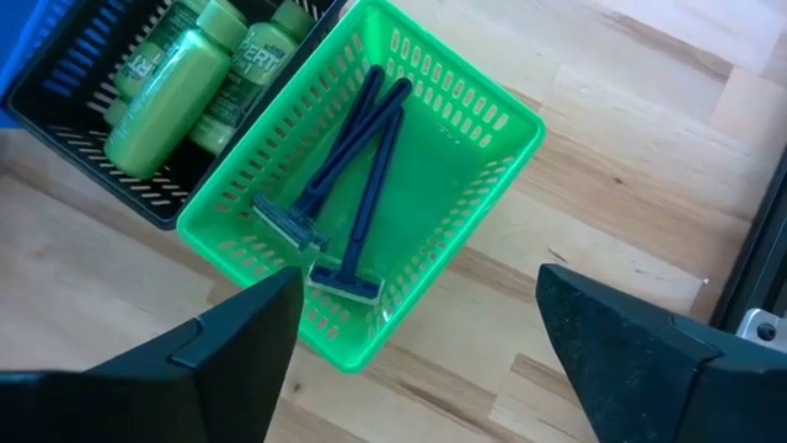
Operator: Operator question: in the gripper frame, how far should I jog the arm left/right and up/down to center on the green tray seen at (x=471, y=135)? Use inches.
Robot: The gripper should go 1.4 inches right and 0.8 inches up.
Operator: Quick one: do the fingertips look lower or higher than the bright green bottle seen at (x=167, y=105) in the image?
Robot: The fingertips are lower in the image.
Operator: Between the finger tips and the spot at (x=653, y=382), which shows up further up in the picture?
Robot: The finger tips are further up in the picture.
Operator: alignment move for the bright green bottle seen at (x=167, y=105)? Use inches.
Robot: 5.0 inches left and 1.6 inches up.
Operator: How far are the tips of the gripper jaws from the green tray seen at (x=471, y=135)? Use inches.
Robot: 6.1 inches, roughly.
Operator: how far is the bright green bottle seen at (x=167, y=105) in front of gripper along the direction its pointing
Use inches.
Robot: About 4.5 inches, forward only.
